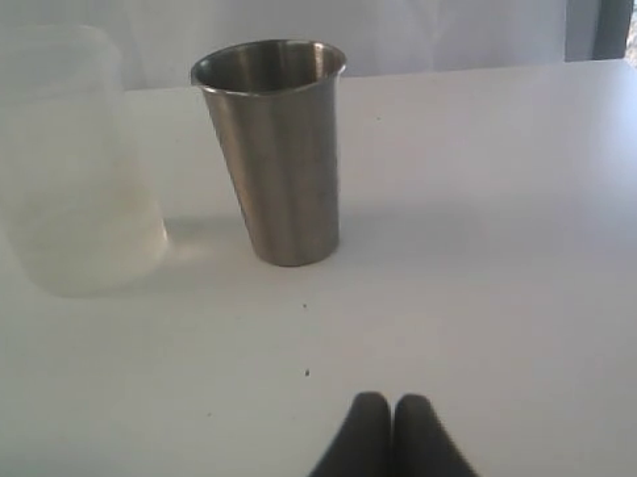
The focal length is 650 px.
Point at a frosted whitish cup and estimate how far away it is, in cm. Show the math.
Location: (61, 164)
Edges: (23, 29), (94, 292)
Size in the image = sqrt((94 - 23)^2 + (292 - 29)^2) = 272 px
Actual size: about 15.8 cm
Distance from the camera = focal length * actual size / size in the image = 650 * 15.8 / 272 = 37.8 cm
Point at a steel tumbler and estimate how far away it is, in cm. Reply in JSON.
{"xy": [274, 147], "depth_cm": 36.6}
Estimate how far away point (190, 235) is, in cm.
47.3
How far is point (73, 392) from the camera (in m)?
0.348
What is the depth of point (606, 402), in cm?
31.8
